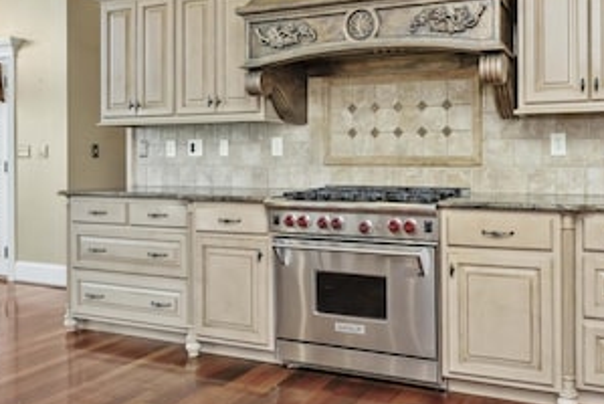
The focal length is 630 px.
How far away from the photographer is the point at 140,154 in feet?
15.9

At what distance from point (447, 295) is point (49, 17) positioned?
4764 millimetres

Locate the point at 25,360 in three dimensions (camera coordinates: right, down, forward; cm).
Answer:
(-152, 88, 376)

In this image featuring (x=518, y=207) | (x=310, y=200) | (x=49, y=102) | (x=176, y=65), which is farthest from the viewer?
(x=49, y=102)

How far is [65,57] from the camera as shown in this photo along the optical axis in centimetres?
591

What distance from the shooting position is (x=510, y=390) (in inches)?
113

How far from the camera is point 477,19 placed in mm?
2901

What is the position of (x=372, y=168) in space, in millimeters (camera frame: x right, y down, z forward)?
(436, -204, 3797)

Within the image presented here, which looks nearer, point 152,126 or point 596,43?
point 596,43

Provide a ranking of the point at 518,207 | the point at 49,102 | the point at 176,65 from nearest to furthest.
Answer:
the point at 518,207, the point at 176,65, the point at 49,102

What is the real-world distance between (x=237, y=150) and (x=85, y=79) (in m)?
2.40

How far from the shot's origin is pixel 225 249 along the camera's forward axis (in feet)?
11.9

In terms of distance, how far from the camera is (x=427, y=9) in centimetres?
302

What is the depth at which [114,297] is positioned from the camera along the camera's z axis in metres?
4.14

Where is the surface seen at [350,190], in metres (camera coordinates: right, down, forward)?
(0.29, -0.07, 3.69)

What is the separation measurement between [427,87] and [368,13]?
647 millimetres

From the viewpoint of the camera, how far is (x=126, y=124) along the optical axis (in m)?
4.53

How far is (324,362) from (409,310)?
0.56 meters

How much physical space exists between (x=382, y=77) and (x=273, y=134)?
2.85 ft

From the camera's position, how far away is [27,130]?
617 cm

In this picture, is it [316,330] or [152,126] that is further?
[152,126]

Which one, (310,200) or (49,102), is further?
(49,102)

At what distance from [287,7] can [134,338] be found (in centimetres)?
225
